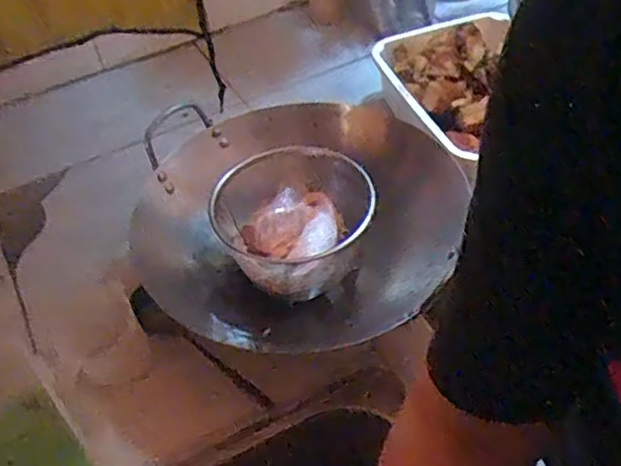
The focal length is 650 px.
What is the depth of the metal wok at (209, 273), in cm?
78.0
